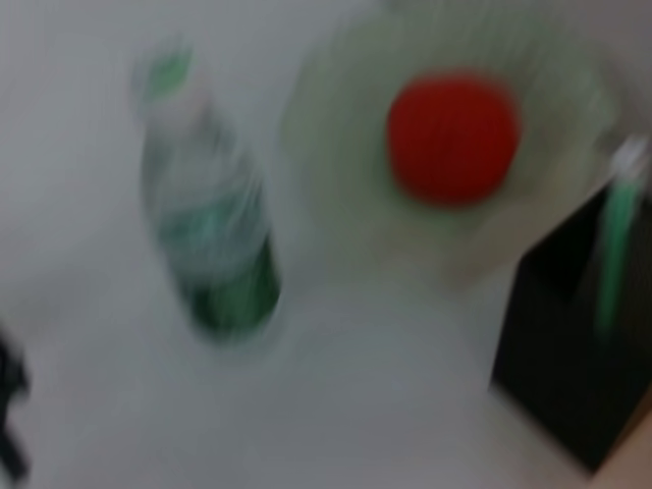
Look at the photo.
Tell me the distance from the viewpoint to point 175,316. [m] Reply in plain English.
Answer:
Point 175,316 is at a depth of 0.410 meters.
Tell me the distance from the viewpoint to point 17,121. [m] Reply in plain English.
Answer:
Point 17,121 is at a depth of 0.551 meters.
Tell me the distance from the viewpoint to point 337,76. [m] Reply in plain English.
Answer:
Point 337,76 is at a depth of 0.463 meters.
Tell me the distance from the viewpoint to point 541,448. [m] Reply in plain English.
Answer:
Point 541,448 is at a depth of 0.337 meters.
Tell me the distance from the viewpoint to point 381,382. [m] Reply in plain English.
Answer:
Point 381,382 is at a depth of 0.369 meters.
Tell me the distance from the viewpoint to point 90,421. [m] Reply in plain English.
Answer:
Point 90,421 is at a depth of 0.372 meters.
